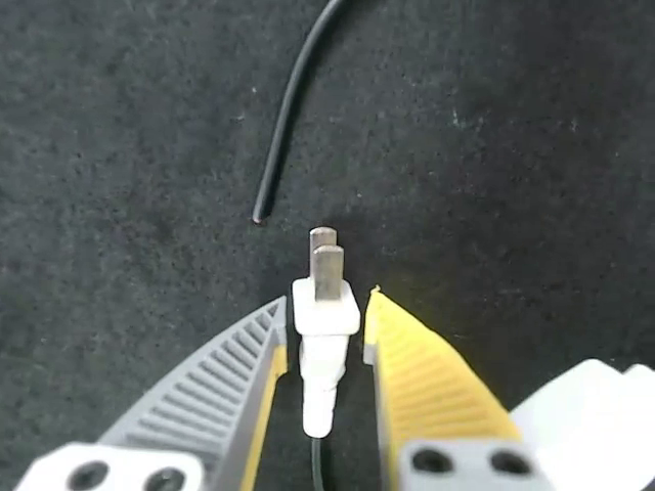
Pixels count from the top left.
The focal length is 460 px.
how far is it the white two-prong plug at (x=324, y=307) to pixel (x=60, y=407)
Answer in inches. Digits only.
2.9
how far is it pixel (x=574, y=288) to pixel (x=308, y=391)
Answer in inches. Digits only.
3.2
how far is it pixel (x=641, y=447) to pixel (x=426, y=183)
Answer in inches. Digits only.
3.4
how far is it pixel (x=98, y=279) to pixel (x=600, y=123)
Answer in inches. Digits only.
5.4
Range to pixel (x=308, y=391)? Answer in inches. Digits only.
4.7
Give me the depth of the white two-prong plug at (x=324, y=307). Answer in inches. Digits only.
4.4
